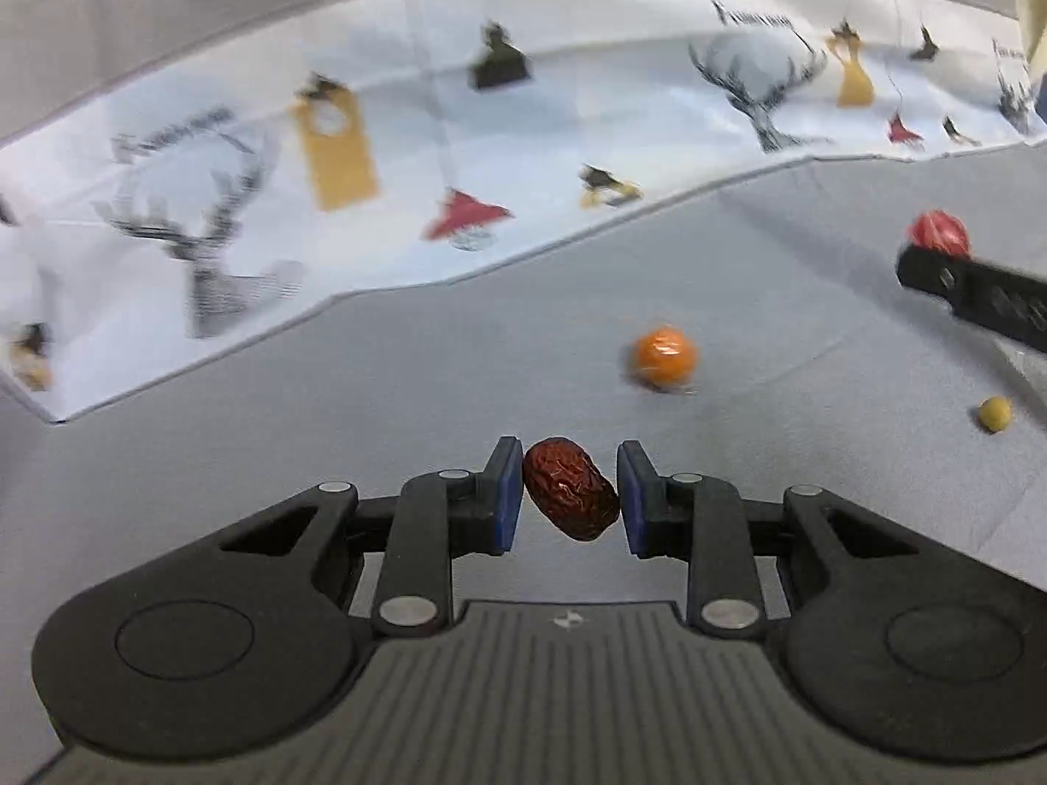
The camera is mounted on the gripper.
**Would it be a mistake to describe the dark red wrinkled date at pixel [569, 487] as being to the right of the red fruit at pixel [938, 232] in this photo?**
yes

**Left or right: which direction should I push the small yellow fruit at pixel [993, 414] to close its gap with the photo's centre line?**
left

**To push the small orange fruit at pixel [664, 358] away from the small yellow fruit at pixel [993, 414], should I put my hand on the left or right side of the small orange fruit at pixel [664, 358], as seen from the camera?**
right

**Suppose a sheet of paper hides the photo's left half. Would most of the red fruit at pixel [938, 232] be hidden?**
no

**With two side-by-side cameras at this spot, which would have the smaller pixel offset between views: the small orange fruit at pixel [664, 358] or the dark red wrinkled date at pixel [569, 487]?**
the small orange fruit

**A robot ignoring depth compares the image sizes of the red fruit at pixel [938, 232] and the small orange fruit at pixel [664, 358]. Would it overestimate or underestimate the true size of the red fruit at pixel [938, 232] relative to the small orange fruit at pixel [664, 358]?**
overestimate

